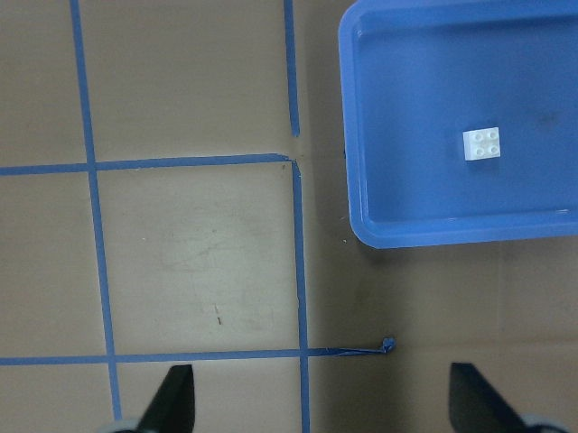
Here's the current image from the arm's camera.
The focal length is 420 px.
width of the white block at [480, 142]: 37 mm
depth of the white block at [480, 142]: 461 mm
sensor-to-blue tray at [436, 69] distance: 471 mm
